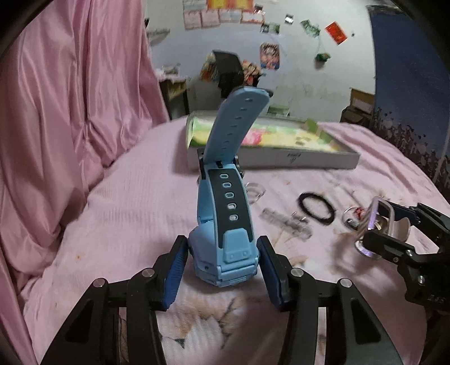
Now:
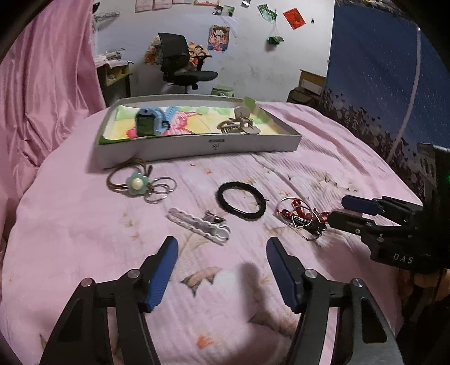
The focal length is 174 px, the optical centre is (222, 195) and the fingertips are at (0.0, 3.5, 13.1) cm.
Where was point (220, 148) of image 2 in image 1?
[295, 162]
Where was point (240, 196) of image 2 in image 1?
[315, 205]
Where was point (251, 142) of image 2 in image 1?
[320, 159]
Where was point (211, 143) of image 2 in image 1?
[289, 157]
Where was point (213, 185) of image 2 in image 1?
[293, 193]
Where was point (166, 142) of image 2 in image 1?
[254, 152]
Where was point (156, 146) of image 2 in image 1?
[245, 156]
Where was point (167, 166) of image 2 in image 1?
[253, 175]
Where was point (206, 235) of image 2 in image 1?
[293, 232]
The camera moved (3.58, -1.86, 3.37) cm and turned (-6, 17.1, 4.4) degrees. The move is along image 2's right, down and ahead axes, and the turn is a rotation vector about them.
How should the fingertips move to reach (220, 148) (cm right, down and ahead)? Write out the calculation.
Match in image 1: (295, 162)
Lens distortion: too large to triangulate
Estimated depth ≈ 23.9 cm
Right of the camera ≈ -0.2 cm
Down from the camera ≈ -6.8 cm
Offset = (right, down, depth) − fingertips = (-0.2, -6.8, 23.9) − (0.0, 3.5, 13.1) = (-0.2, -10.3, 10.8) cm
Is that point where the fingertips would close? no
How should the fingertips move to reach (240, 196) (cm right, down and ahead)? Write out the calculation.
Match in image 1: (315, 205)
Lens distortion: too large to triangulate
Estimated depth ≈ 19.1 cm
Right of the camera = (x − centre x) × depth / focal length = (240 − 222) × 19.1 / 174 = 2.0 cm
Down from the camera = (y − centre y) × depth / focal length = (196 − 195) × 19.1 / 174 = 0.1 cm
Offset = (right, down, depth) − fingertips = (2.0, 0.1, 19.1) − (0.0, 3.5, 13.1) = (2.0, -3.4, 6.0) cm
Is that point where the fingertips would close? no
